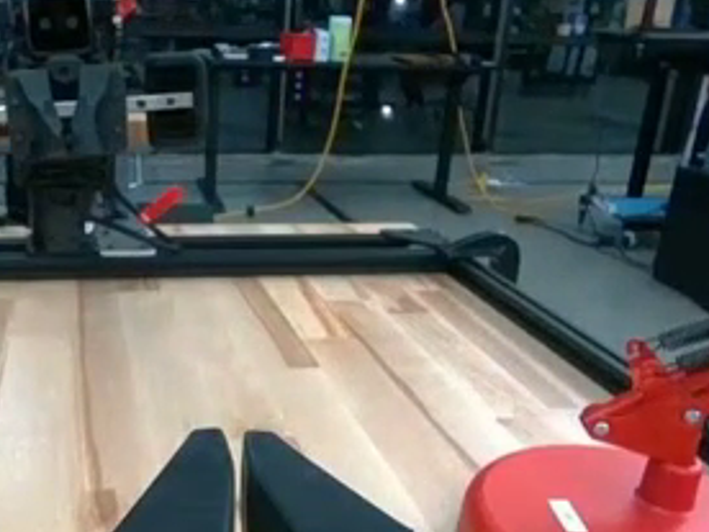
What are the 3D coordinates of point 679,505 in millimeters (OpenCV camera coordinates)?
(143, 109, 411)

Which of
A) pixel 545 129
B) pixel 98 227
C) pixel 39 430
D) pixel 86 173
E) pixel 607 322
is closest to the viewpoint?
pixel 39 430

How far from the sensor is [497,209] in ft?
15.423

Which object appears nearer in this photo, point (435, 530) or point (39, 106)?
point (435, 530)

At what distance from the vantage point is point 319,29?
4.388 meters

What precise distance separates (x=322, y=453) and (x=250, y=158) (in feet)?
14.564

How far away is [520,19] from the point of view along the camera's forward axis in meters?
5.100

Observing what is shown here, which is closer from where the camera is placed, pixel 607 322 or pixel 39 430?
pixel 39 430

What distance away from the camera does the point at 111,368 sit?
1.814ft

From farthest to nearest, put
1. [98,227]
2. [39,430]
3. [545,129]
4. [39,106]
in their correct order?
[545,129], [98,227], [39,106], [39,430]

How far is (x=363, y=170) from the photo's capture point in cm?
504.9

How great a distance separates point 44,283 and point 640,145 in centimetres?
410.1

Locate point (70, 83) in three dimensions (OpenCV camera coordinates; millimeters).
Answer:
(-187, -122, 536)

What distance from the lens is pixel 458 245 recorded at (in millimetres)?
843

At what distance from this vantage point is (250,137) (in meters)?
4.805

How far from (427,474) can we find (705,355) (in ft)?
0.499

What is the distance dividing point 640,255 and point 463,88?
153.7 cm

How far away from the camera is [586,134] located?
17.543 feet

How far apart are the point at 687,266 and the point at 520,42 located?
2.007 meters

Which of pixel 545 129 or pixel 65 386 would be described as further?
pixel 545 129

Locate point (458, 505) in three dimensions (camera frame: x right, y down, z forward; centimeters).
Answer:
(5.1, 12.4, 44.7)

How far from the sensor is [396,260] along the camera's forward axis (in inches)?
32.66

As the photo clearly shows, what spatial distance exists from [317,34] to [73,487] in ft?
13.556
